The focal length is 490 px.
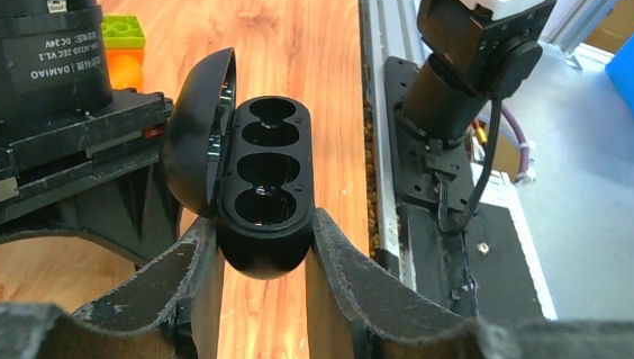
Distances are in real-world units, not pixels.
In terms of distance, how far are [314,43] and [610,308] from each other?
34.5cm

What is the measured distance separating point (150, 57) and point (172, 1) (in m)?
0.100

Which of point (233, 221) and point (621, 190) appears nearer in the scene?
point (233, 221)

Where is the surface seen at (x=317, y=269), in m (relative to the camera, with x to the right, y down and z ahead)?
(0.000, 0.018, 0.098)

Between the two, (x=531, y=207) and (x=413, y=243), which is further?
(x=531, y=207)

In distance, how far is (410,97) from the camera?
43.4 cm

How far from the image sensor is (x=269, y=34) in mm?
483

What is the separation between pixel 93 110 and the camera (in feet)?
0.602

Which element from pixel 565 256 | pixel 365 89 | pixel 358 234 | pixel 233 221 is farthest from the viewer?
pixel 365 89

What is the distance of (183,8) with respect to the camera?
1.515ft

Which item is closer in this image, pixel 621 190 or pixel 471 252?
pixel 471 252

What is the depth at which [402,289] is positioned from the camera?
8.5cm

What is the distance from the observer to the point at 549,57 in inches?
26.79

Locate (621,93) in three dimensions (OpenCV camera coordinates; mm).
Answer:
(399, -114, 671)

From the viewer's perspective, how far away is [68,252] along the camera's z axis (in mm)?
262

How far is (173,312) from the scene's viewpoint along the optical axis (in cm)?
7.3

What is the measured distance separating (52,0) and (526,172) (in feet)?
1.362

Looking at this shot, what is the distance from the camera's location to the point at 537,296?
367 mm

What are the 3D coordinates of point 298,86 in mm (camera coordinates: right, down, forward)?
(-18, -86, 443)

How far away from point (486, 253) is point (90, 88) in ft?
0.984

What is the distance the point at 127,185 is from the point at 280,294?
0.500 ft

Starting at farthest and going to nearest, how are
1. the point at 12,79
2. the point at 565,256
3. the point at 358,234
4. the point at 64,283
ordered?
1. the point at 565,256
2. the point at 358,234
3. the point at 64,283
4. the point at 12,79

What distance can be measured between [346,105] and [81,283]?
0.277 meters
